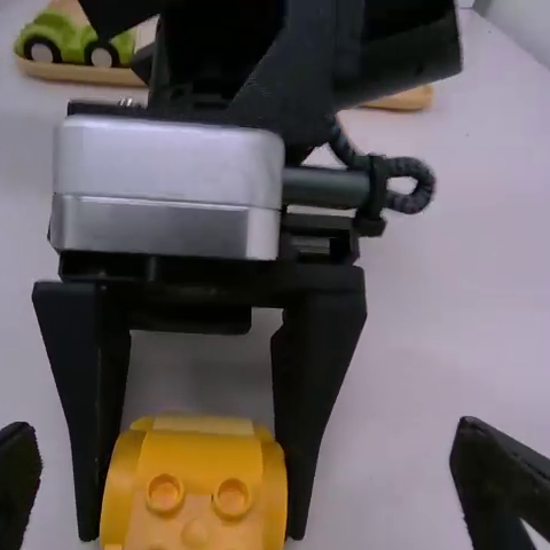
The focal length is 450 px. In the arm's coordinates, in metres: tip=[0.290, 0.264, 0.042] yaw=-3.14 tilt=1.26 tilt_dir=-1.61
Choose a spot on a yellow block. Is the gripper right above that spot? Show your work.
Yellow block: at (197, 481)
Where the gripper would land: (228, 507)
Error right in the image ≈ -0.008 m
Error up in the image ≈ 0.007 m
Image right, in the arm's axes = (cos(yaw), sin(yaw)) = (cos(-3.14), sin(-3.14)) = (-1.000, -0.002)
Image up, in the arm's axes = (-sin(yaw), cos(yaw)) = (0.002, -1.000)
Move = error right × image right + error up × image up = -0.008 × (-1.000, -0.002) + 0.007 × (0.002, -1.000) = (0.008, -0.007) m
New position = tip + move = (0.290, 0.264) + (0.008, -0.007) = (0.298, 0.257) m
Distance to move = √(0.008² + (-0.007)²) = 0.011 m
Lined up (within 0.02 m)? 0.011 < 0.02, so yes
